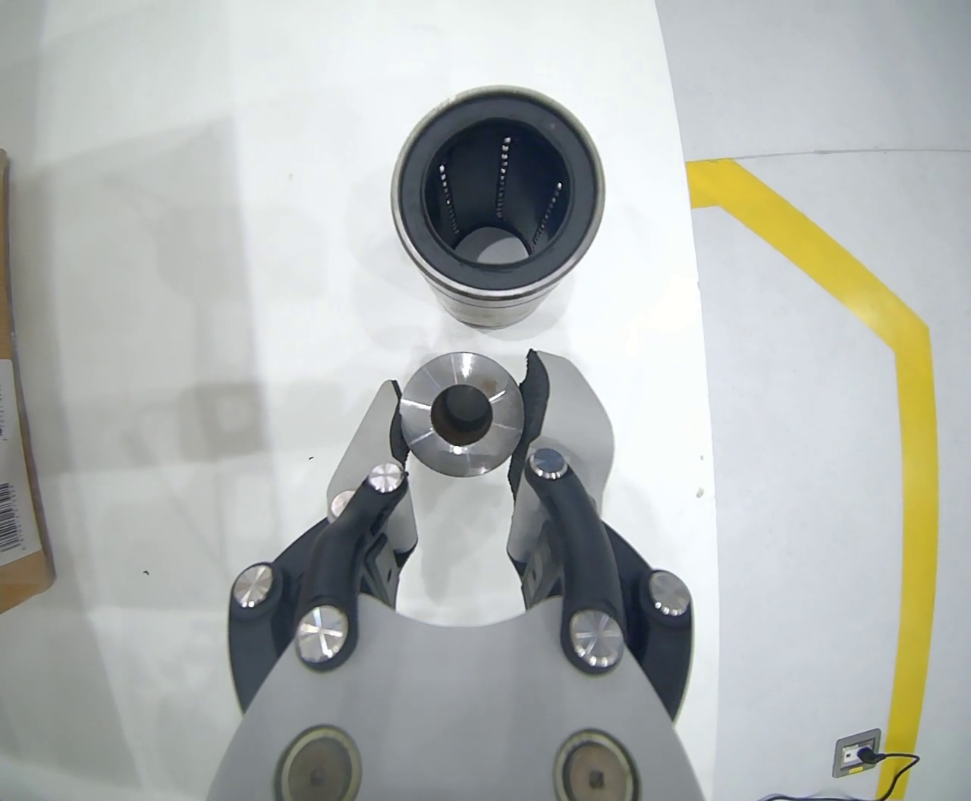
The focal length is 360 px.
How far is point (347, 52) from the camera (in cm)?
15.2
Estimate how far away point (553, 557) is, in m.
0.074
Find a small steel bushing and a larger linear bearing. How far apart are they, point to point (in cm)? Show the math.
Small steel bushing: at (463, 414), depth ≈ 10.3 cm
Larger linear bearing: at (495, 294), depth ≈ 8.6 cm
Gap across the image ≈ 3.1 cm
Depth gap = 10.3 - 8.6 = 1.7 cm
Distance = sqrt(gap across the image^2 + depth gap^2) = sqrt(3.1^2 + 1.7^2) = 3.5 cm
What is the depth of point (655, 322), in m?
0.151
